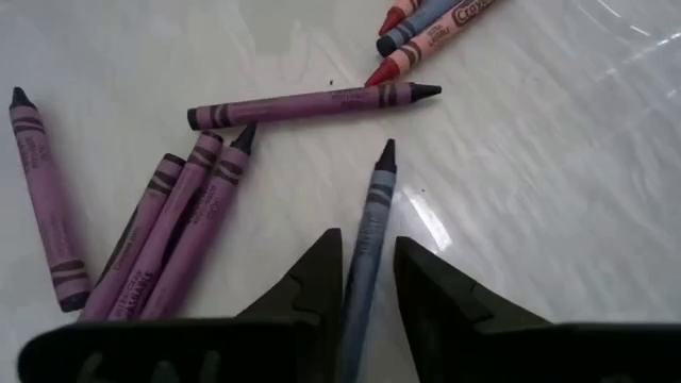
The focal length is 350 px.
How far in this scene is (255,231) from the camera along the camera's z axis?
0.345ft

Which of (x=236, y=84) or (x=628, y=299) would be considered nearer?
(x=628, y=299)

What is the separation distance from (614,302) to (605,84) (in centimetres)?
7.2

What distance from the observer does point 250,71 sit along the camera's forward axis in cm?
12.3

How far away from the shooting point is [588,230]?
10.1 centimetres

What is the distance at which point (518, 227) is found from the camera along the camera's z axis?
0.336ft

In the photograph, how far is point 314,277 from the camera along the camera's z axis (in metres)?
0.07

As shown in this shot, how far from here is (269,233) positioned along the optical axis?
105mm

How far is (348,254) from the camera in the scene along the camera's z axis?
102mm

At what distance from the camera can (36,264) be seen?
0.336ft

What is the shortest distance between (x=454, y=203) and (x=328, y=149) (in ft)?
0.14

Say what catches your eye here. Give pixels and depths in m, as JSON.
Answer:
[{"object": "blue crayon", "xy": [424, 23], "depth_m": 0.122}]

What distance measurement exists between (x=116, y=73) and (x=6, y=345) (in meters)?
0.09

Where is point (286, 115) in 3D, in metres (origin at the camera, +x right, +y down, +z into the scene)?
(-0.019, -0.026, 0.114)

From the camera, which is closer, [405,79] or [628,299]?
[628,299]

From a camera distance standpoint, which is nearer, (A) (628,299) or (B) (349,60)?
(A) (628,299)

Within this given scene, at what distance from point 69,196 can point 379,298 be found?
0.10 metres

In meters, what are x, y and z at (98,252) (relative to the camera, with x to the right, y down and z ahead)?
(-0.074, 0.018, 0.103)
